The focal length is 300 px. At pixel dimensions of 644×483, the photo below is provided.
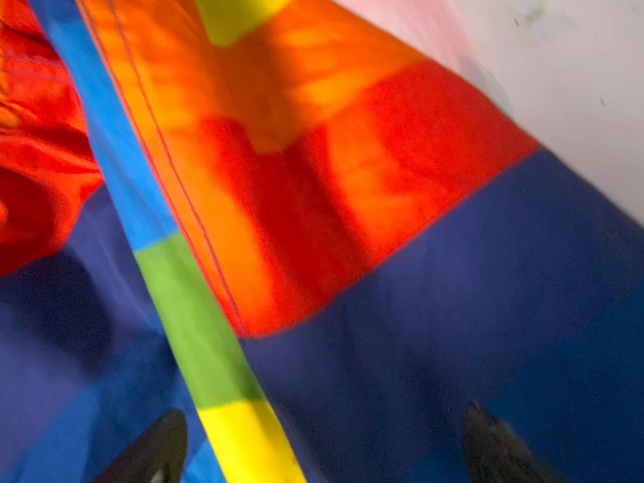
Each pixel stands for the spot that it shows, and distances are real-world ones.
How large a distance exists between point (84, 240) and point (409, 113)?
0.642 ft

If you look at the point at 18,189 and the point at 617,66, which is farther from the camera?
the point at 617,66

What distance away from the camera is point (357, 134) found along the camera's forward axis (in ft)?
0.530

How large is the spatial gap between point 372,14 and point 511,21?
3.59 inches

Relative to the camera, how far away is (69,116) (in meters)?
0.176

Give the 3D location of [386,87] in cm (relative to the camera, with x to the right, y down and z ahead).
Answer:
(3.6, -8.1, 17.1)

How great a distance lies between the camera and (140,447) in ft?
0.243

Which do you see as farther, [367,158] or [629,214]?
[629,214]

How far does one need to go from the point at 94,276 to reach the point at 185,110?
0.363 ft

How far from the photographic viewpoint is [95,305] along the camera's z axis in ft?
0.527

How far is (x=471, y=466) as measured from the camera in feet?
0.280

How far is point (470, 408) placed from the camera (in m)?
0.090

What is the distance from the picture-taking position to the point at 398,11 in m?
0.197

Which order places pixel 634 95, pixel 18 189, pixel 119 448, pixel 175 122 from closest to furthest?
pixel 175 122, pixel 119 448, pixel 18 189, pixel 634 95

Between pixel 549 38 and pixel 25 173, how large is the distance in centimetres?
33.2

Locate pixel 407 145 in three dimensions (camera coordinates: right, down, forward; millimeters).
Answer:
(47, -49, 165)

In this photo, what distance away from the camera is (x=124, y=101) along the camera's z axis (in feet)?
0.369

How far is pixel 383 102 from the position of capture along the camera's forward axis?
0.168 metres

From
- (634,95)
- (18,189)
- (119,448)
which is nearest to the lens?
(119,448)

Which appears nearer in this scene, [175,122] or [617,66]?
[175,122]

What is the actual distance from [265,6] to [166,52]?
8.7 cm

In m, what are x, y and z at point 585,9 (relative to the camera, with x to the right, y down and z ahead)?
(0.174, -0.144, 0.203)
